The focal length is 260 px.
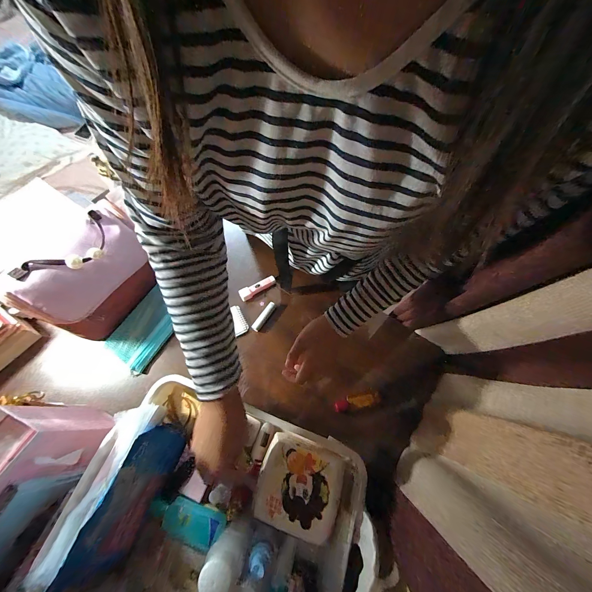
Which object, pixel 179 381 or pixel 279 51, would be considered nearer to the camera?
pixel 279 51

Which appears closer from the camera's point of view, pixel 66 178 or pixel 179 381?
pixel 179 381

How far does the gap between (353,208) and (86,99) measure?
222mm

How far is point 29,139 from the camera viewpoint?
1141mm

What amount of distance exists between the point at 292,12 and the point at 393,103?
0.244ft

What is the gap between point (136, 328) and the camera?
0.571 metres

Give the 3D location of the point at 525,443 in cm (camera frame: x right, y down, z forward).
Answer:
(24.1, 15.5, 27.2)

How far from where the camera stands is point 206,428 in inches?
13.63

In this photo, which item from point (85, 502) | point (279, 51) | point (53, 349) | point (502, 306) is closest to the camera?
point (279, 51)

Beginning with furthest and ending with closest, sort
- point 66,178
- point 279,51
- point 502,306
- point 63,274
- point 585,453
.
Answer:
point 66,178 → point 63,274 → point 502,306 → point 585,453 → point 279,51

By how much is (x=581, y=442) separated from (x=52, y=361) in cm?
88.3

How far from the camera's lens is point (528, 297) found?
256 millimetres

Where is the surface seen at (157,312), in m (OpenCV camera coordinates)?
(-0.310, 0.037, 0.583)

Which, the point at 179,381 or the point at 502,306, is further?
the point at 179,381

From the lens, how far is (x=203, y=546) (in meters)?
0.374

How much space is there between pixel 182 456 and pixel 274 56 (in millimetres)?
525

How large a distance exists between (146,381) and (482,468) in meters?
0.579

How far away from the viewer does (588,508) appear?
0.186m

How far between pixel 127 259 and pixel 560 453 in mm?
680

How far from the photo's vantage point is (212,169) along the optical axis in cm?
23.5

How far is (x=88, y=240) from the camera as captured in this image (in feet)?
1.561

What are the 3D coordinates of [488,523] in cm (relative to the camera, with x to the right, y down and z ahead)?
(15.1, 17.9, 20.5)

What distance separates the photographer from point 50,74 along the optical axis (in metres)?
1.250
